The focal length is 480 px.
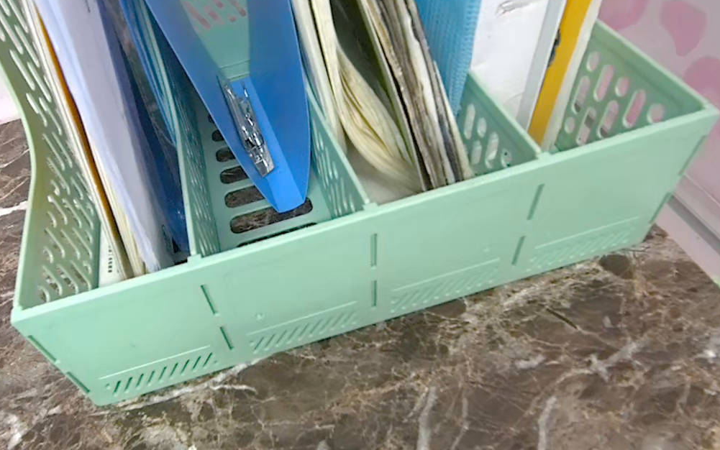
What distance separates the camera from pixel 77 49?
0.133 m

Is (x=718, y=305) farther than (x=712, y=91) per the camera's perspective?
No

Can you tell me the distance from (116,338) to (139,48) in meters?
0.127

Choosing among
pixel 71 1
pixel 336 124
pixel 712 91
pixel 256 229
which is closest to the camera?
pixel 71 1

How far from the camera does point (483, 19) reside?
0.866 feet

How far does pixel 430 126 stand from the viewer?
0.785 feet

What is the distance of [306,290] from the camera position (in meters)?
0.237

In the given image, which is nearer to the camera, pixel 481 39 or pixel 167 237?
pixel 167 237

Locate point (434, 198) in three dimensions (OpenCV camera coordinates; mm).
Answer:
(30, -11, 222)

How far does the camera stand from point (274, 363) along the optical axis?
0.268 metres

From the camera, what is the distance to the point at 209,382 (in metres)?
0.261

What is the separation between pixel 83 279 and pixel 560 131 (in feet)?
1.036

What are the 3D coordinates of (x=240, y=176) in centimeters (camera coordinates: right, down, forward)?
(-9.2, -3.4, 35.3)

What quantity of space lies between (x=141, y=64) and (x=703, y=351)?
0.304 metres

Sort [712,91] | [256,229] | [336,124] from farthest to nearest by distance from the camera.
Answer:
[712,91]
[256,229]
[336,124]

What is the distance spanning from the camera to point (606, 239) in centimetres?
29.8

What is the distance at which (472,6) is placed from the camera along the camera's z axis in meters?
0.196

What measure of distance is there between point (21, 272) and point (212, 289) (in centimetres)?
8.8

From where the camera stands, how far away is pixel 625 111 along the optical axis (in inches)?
11.63

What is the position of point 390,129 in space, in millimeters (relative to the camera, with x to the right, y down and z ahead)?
(14, -49, 275)

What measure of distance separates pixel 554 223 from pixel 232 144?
178 mm

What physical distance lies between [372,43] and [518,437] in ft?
0.606

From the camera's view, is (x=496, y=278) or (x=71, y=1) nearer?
(x=71, y=1)
